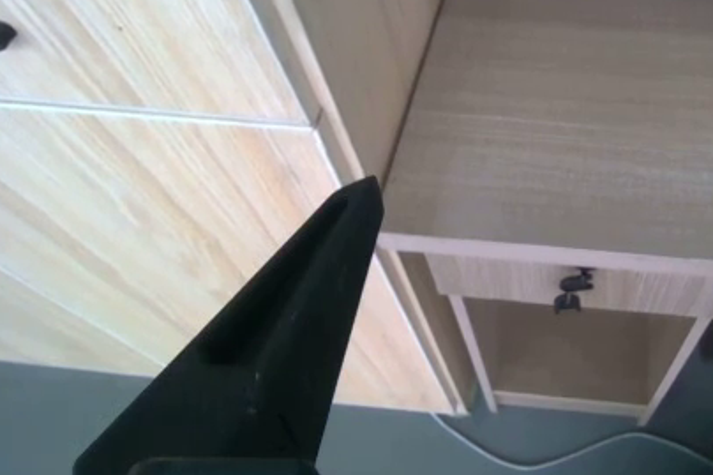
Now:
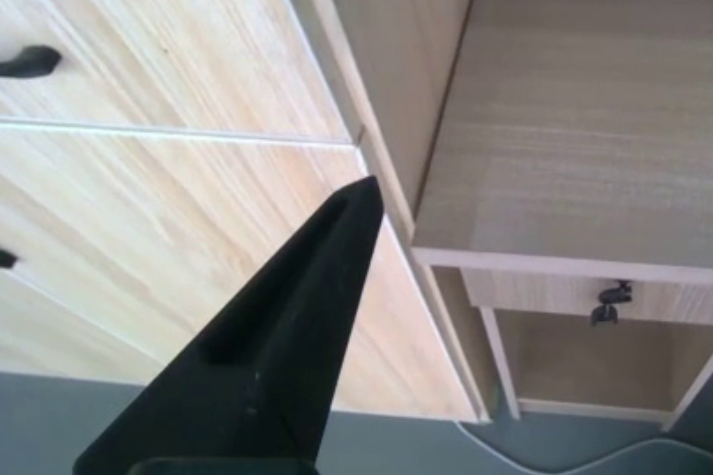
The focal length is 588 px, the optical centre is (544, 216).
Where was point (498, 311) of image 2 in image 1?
[467, 300]
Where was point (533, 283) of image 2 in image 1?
[497, 270]
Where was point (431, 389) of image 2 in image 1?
[405, 379]
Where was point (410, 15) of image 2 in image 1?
[374, 1]
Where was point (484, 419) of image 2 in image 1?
[460, 411]
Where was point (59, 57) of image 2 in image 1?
[14, 33]
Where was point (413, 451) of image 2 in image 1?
[390, 442]
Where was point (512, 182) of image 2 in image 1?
[476, 169]
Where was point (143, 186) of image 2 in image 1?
[107, 167]
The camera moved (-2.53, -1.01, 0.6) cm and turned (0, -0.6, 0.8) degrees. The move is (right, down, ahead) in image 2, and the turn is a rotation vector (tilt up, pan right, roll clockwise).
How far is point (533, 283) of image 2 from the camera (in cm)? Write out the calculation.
Same point in image 1: (497, 270)
Lens distortion: small
With the camera's turn undone = (497, 270) rotated by (0, 0.6, -0.8) degrees = (504, 271)
Disparity in x = 504 - 533 = -29 px
Pixels from centre = 504 - 544 = -40 px
Depth = (focal length * move right - pixels from centre * move ahead) / disparity = (588 * (-2.53) - (-40) * 0.6) / (-29) = (-1487.64 - (-24)) / (-29) = -1463.64 / (-29) = 50.5 cm
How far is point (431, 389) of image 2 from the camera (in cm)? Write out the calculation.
Same point in image 1: (405, 379)
Lens distortion: small
With the camera's turn undone = (405, 379) rotated by (0, 0.6, -0.8) degrees = (414, 380)
Disparity in x = 414 - 431 = -17 px
Pixels from centre = 414 - 544 = -130 px
Depth = (focal length * move right - pixels from centre * move ahead) / disparity = (588 * (-2.53) - (-130) * 0.6) / (-17) = (-1487.64 - (-78)) / (-17) = -1409.64 / (-17) = 82.9 cm
